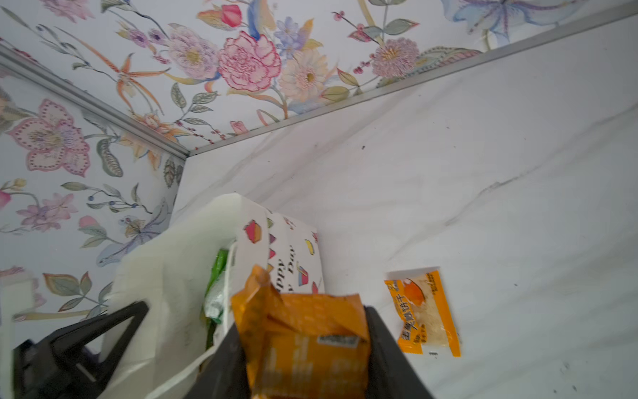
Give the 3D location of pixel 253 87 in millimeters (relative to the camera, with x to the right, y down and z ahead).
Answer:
(-163, -260, 568)

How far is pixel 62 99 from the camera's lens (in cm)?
55.6

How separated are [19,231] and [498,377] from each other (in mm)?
892

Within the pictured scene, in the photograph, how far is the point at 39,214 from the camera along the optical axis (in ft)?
1.69

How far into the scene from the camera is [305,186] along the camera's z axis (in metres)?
0.53

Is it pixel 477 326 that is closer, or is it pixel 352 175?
pixel 477 326

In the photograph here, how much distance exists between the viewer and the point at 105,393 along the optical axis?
246 millimetres

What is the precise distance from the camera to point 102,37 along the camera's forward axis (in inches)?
17.68

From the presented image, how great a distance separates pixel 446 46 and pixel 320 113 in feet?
0.94

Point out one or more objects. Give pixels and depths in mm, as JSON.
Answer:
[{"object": "orange sachet", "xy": [285, 308], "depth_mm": 81}]

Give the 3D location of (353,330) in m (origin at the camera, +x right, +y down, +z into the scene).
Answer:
(0.010, 0.038, 0.079)

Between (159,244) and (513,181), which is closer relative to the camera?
(159,244)

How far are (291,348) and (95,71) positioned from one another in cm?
76.3

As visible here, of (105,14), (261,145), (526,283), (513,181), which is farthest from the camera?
(261,145)

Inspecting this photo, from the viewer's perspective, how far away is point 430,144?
1.429 feet

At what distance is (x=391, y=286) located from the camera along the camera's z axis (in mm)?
377

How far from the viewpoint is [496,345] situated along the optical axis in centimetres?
32.4

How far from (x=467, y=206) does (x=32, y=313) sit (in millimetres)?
889
